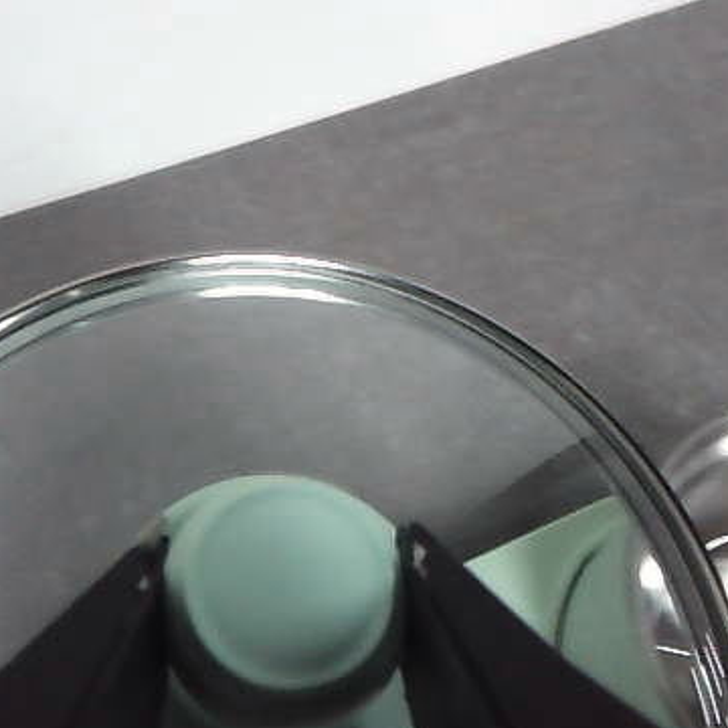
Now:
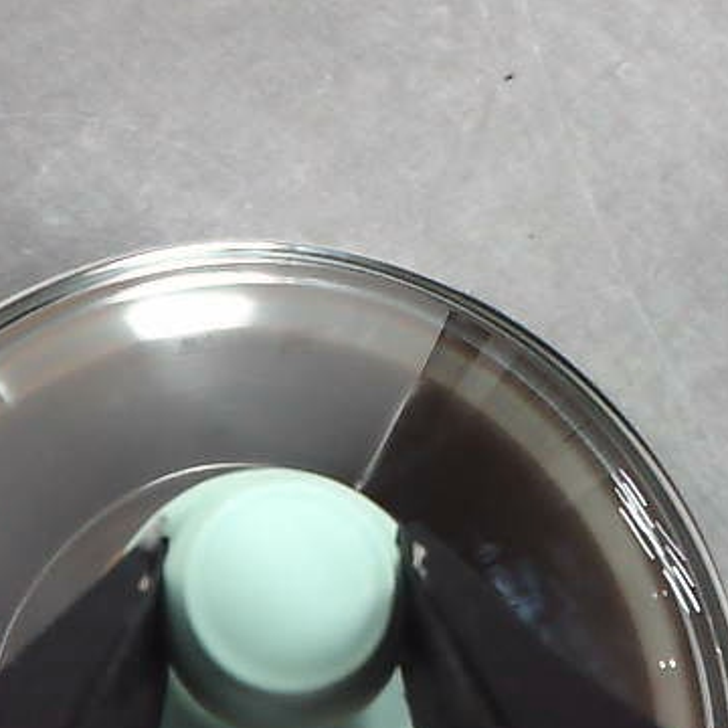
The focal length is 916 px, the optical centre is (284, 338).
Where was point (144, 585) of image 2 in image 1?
on the gripper
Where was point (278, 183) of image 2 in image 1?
out of view
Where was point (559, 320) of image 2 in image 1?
out of view
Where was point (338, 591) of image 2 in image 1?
moved
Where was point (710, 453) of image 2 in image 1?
out of view
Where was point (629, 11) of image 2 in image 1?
out of view
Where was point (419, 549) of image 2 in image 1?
on the gripper
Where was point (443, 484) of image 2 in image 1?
out of view
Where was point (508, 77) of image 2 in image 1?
out of view
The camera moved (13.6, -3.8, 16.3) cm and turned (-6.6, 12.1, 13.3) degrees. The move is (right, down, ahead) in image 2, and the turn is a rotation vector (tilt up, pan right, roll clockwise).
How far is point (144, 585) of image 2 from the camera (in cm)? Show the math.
Same point in image 1: it moves with the camera, so can't triangulate
Estimated depth ≈ 10.4 cm
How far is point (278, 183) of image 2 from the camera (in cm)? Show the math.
Same point in image 1: out of view, so can't triangulate
Estimated depth ≈ 38.2 cm
